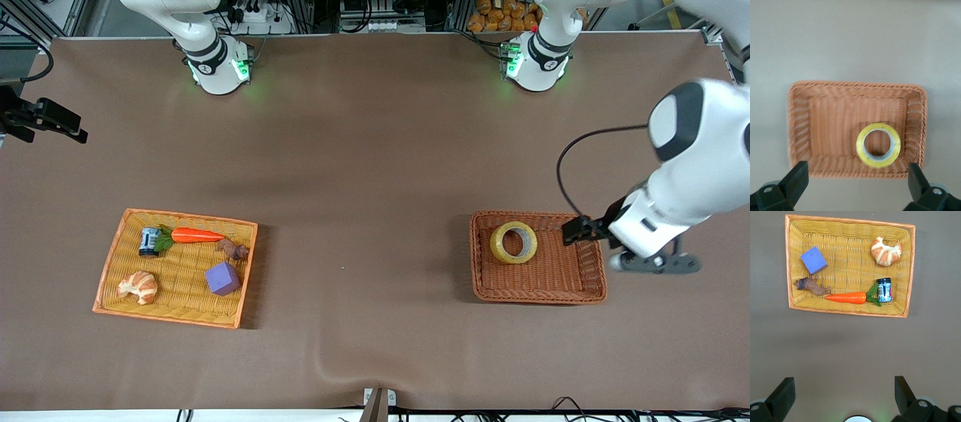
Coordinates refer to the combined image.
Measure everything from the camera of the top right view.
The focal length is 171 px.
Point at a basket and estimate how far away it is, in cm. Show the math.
Pixel: (800, 132)
Opposite edges: (788, 128), (925, 130)
Size in pixels = √((925 - 788)² + (130 - 128)²) = 137 px
Physical size ≈ 34.3 cm
Depth = focal length × physical size / size in pixels = 171 × 34.3 / 137 = 42.8 cm
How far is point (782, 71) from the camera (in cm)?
46.2
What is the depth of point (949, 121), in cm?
50.3
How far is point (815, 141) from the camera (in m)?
0.485
